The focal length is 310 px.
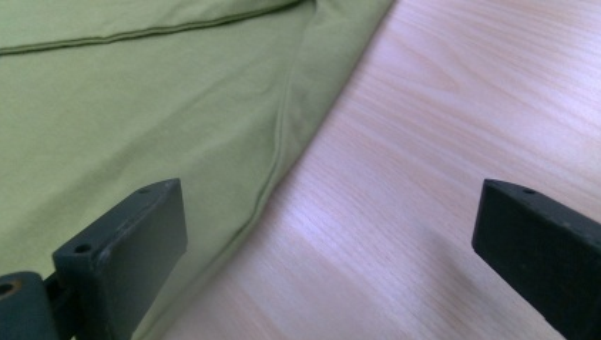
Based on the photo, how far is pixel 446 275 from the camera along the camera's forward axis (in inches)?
4.19

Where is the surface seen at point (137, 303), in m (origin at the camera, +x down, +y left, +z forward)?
(0.028, 0.034, 0.063)

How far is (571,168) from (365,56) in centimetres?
10.4

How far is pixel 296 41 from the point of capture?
0.169 metres

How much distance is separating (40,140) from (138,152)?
0.052 m

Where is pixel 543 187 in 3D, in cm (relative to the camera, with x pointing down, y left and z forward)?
(0.7, -9.6, 12.1)

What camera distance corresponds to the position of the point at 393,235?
0.114m

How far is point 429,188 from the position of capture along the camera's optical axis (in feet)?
0.404

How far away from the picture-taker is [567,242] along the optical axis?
6.1 centimetres

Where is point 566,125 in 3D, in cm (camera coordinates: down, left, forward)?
(-1.9, -11.7, 13.5)

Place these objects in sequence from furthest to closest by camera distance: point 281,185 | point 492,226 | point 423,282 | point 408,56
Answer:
point 408,56, point 281,185, point 423,282, point 492,226

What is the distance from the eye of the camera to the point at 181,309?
0.105m

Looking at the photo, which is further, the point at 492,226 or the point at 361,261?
the point at 361,261

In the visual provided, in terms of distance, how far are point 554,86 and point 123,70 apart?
0.218 m

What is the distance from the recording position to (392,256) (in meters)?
0.110

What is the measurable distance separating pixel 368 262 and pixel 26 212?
0.448 feet

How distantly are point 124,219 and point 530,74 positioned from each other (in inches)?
7.20

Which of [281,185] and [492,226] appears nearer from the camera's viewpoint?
[492,226]

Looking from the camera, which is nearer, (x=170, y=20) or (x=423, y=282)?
(x=423, y=282)

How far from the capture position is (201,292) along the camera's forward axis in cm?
10.7

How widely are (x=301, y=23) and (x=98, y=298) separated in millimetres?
166

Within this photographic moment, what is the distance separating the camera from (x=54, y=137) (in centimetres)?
14.5

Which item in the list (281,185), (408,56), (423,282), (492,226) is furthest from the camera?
(408,56)
